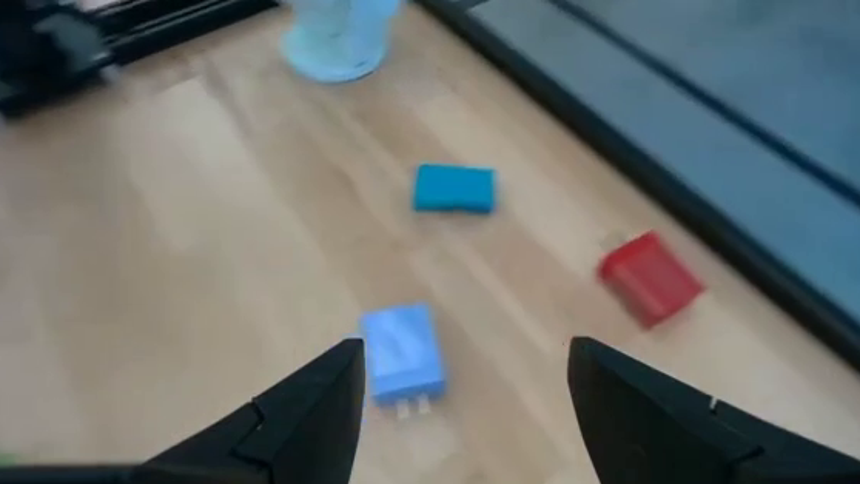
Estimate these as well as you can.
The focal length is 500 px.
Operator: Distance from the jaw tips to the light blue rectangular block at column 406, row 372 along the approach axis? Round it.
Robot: 17 cm.
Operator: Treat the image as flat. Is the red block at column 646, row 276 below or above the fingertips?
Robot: Above.
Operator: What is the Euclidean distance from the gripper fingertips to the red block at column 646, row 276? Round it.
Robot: 27 cm.
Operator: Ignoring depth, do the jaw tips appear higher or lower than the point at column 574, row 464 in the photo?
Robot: Higher.
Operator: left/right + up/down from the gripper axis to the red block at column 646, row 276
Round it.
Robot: 14 cm to the right, then 7 cm down.
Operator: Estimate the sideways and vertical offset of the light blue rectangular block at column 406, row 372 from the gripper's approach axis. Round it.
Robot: 2 cm to the left, then 11 cm down.
